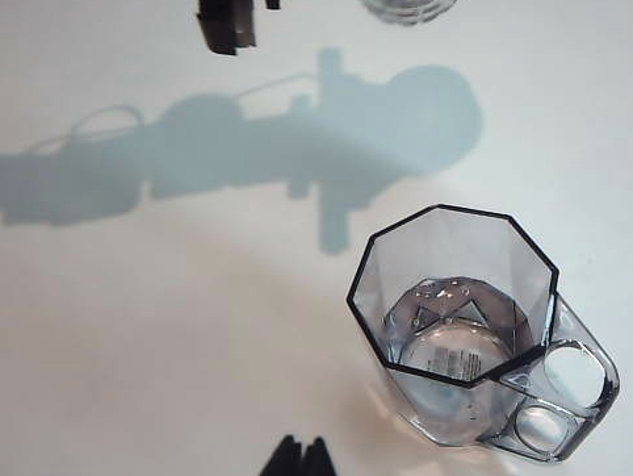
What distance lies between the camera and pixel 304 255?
373 millimetres

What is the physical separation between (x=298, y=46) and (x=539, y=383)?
35.3cm

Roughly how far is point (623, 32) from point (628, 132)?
0.339 feet

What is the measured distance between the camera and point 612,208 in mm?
348

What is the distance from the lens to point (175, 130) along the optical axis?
46.2cm

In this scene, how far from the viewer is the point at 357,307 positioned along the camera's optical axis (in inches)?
9.38

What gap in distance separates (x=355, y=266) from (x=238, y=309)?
74 millimetres

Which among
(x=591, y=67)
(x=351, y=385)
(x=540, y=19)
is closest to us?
(x=351, y=385)

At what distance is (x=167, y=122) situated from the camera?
46.9cm

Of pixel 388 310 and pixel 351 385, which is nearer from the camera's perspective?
pixel 388 310

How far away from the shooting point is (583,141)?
0.381 meters

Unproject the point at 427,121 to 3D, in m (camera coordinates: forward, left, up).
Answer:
(0.418, -0.079, 0.083)

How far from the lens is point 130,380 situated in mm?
348

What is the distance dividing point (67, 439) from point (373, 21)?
0.376m

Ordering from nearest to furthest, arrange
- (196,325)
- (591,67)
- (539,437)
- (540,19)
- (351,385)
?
1. (539,437)
2. (351,385)
3. (196,325)
4. (591,67)
5. (540,19)

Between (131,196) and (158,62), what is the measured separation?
148 millimetres

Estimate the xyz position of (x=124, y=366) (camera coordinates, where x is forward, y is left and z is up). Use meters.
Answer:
(0.354, 0.110, -0.073)

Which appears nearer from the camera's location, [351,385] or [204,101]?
[351,385]

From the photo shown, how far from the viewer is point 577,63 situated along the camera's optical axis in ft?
1.387

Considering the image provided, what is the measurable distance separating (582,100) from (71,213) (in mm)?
364

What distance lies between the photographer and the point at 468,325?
311 millimetres

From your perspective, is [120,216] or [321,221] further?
[120,216]

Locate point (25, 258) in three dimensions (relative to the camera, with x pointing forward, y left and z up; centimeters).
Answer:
(41.6, 19.3, -1.3)
